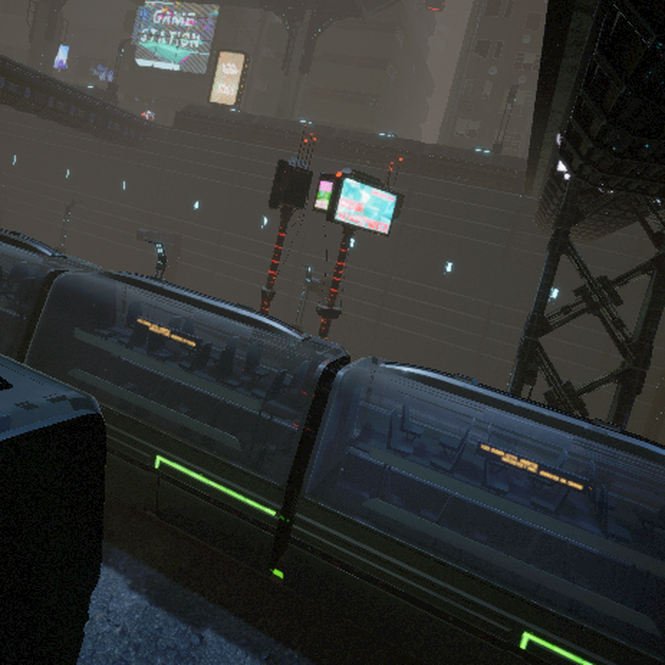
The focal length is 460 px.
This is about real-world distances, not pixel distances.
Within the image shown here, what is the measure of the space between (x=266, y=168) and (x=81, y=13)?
44.4 metres

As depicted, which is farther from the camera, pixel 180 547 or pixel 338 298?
pixel 338 298

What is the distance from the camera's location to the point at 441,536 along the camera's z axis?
361 inches

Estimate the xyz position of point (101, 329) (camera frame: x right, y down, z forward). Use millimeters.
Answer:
(-6130, -145, 12551)

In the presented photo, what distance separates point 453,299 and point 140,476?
61.6 ft

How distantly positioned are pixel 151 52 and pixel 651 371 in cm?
4966

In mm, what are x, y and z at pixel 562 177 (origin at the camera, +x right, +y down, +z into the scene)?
(6753, -4573, 12809)

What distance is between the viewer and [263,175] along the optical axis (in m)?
29.3

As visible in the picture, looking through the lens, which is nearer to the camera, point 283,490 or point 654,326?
point 283,490

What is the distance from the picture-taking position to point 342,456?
469 inches

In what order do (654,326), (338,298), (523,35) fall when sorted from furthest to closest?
(523,35), (338,298), (654,326)

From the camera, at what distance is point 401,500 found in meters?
11.4

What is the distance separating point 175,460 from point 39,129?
3679cm

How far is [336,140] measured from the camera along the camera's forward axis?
2761 centimetres

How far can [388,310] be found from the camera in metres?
27.0

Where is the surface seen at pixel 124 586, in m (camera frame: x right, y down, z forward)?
(-4.53, 5.49, 10.93)

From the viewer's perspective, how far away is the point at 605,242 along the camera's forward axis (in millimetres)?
22414

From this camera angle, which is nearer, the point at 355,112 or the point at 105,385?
the point at 105,385

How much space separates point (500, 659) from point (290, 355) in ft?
55.6

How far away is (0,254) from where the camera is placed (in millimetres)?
35345

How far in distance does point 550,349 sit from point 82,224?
33.7m

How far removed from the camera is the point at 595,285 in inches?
453

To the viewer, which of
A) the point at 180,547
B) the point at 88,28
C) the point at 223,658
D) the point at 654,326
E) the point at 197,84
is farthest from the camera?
the point at 88,28
